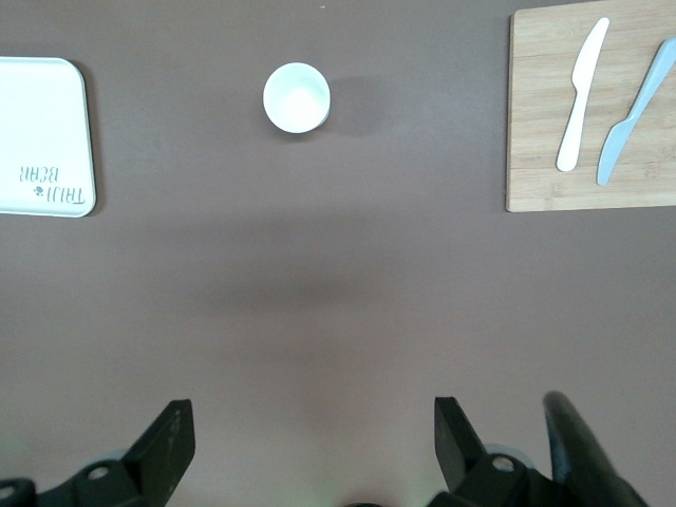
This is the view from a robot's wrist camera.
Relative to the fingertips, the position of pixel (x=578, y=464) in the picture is lower.
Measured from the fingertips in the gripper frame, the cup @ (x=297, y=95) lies 39 millimeters left, 215 millimeters up and 362 millimeters forward.
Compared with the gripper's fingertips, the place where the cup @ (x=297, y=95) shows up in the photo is higher.
